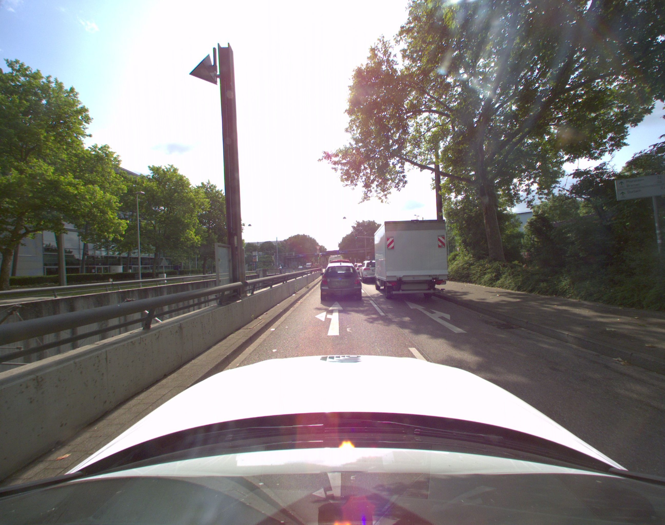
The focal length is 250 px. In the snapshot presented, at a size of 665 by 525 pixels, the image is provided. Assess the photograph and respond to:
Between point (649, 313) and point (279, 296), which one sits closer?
point (649, 313)

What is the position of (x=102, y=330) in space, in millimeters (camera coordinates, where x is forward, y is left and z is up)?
(10444, 9854, -2893)

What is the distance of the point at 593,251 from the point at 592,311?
384 cm

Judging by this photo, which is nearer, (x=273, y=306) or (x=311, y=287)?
(x=273, y=306)

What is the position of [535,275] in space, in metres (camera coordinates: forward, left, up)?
(9.66, -7.70, -0.56)

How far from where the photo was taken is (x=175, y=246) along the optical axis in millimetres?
37274

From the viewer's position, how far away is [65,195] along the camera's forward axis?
18.0 metres

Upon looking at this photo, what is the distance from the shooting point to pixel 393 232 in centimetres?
985

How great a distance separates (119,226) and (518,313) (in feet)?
85.5

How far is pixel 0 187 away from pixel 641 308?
98.5 ft

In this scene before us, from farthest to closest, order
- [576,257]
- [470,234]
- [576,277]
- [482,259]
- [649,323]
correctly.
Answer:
1. [470,234]
2. [482,259]
3. [576,257]
4. [576,277]
5. [649,323]

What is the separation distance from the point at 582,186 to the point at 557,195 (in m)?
0.67

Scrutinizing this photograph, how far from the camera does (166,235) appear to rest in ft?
122

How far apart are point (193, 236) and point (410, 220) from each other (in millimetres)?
32383

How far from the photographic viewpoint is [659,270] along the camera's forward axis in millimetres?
5985

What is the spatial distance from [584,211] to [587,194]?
1.20 meters

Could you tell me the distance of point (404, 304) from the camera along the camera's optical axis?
908 cm

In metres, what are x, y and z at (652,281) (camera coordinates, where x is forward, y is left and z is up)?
(5.99, -7.59, -0.50)

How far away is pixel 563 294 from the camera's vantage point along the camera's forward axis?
27.1ft

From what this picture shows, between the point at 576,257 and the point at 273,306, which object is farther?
the point at 576,257

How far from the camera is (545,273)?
9.72 metres

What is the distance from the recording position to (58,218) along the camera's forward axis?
654 inches

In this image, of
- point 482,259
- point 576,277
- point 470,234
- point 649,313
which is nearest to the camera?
point 649,313
